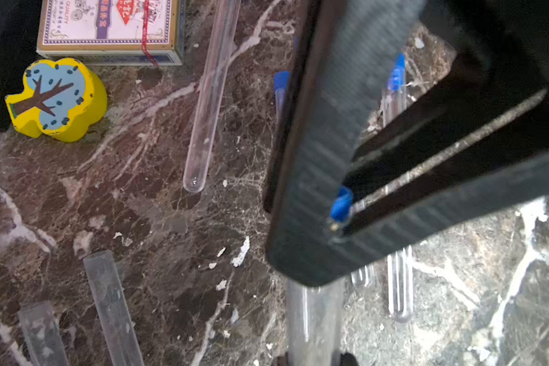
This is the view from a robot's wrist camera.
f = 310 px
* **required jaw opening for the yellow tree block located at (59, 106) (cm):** 5.7
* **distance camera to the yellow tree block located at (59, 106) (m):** 0.196
